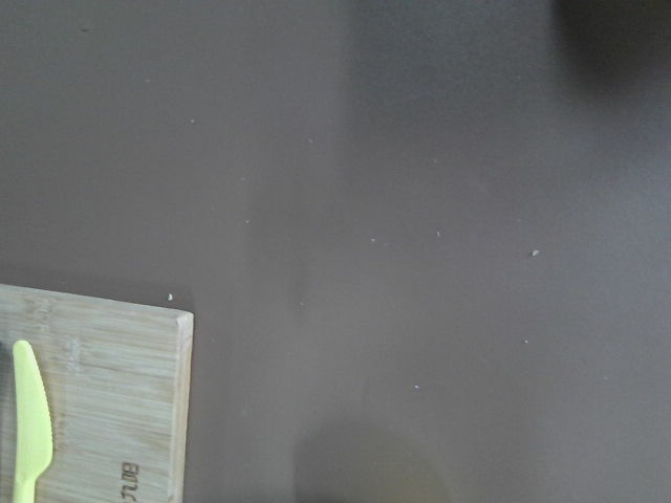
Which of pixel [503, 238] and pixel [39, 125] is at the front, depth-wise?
pixel [503, 238]
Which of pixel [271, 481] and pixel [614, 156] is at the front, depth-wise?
pixel [614, 156]
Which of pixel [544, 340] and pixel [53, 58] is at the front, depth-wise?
pixel [544, 340]
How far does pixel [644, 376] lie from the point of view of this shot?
228 mm
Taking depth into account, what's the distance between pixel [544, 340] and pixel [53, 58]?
311 mm
